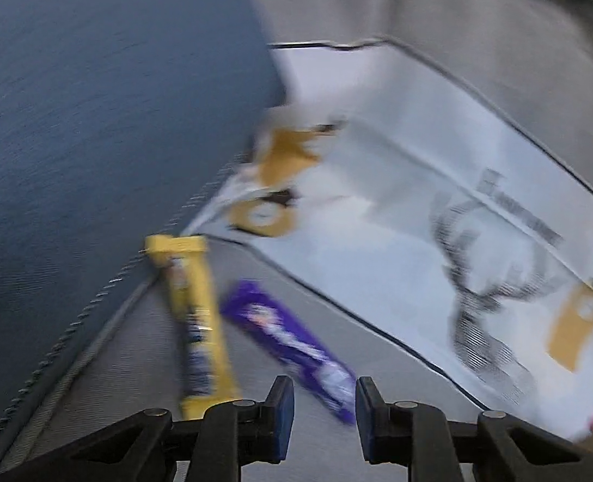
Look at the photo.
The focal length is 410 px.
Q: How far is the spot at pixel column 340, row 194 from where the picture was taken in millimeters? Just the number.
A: 419
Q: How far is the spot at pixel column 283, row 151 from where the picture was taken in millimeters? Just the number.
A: 383
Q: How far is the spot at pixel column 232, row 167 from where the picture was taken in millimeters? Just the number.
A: 354
